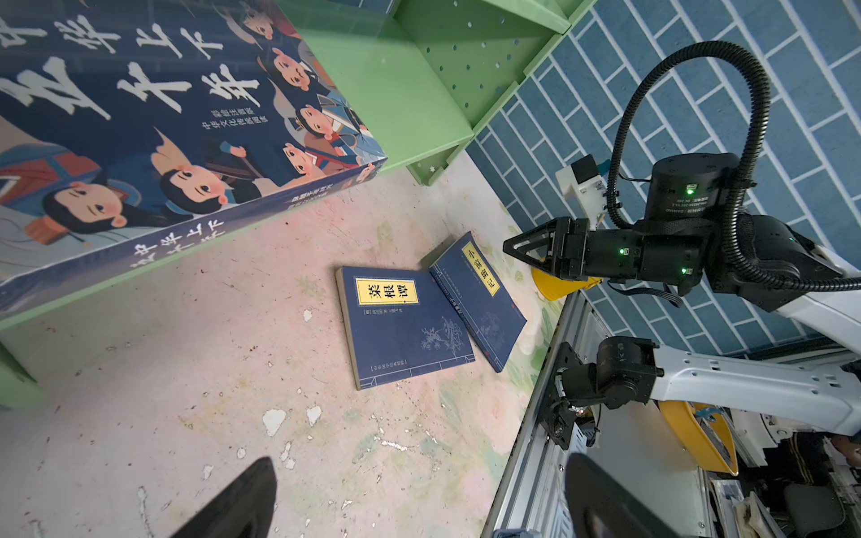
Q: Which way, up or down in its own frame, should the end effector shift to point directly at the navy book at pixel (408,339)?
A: In the gripper's frame, pointing straight at the navy book at pixel (408,339) requires the gripper to move down.
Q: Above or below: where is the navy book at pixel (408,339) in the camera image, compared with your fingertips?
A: In the camera image, the navy book at pixel (408,339) is above the fingertips.
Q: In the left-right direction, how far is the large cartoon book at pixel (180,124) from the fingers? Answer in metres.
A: 0.124 metres left, roughly.
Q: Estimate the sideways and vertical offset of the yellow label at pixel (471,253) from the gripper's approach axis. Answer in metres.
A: The gripper should go 0.093 metres right and 0.083 metres down.
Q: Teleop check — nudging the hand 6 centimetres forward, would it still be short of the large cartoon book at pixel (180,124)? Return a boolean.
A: True
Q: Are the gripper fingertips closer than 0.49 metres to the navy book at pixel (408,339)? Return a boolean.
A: True
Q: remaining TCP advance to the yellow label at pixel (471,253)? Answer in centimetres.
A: Estimated 42.1 centimetres.
